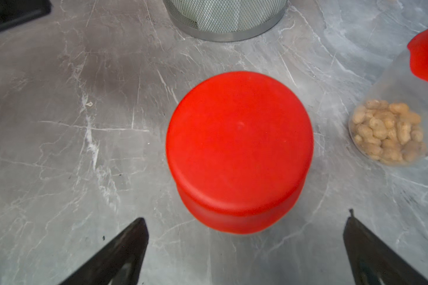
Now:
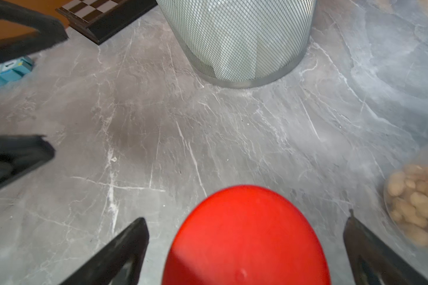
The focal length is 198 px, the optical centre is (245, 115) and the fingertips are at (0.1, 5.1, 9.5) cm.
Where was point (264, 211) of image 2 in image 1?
[256, 85]
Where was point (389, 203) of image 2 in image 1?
[353, 131]
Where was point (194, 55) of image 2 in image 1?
[174, 7]
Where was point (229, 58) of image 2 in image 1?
[213, 5]
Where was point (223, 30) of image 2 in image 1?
out of view
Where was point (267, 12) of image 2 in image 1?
out of view
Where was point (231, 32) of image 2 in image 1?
out of view
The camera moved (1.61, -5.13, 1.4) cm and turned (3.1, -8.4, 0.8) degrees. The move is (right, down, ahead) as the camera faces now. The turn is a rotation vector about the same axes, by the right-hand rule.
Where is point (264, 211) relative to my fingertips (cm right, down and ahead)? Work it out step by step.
Match in image 1: (256, 85)
Lens distortion: small
With the camera's turn undone = (256, 85) rotated by (-3.1, 8.4, -0.8) degrees = (285, 95)
Shift in y = 95 - 211 = -116 px
Pixels from centre = 95 - 115 = -20 px
Depth = (focal length × move down - pixels from centre × move ahead) / shift = (198 × (-5.13) - (-20) × 1.4) / (-116) = (-1015.74 - (-28)) / (-116) = -987.74 / (-116) = 8.5 cm
Right of the camera ≈ 0.8 cm
Down from the camera ≈ 3.9 cm
Offset = (right, down, depth) - fingertips = (0.8, 3.9, 8.5) - (0.1, 5.1, 9.5) = (0.7, -1.2, -1.0) cm
Between the fingers? maybe
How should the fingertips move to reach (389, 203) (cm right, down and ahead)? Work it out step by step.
Match in image 1: (353, 131)
Lens distortion: small
With the camera's turn undone = (353, 131) rotated by (-3.1, 8.4, -0.8) degrees = (395, 142)
Shift in y = 142 - 203 = -61 px
Pixels from centre = 142 - 115 = 27 px
Depth = (focal length × move down - pixels from centre × move ahead) / shift = (198 × (-5.13) - 27 × 1.4) / (-61) = (-1015.74 - 37.8) / (-61) = -1053.54 / (-61) = 17.3 cm
Right of the camera ≈ 12.6 cm
Down from the camera ≈ 7.2 cm
Offset = (right, down, depth) - fingertips = (12.6, 7.2, 17.3) - (0.1, 5.1, 9.5) = (12.5, 2.1, 7.8) cm
Between the fingers? no
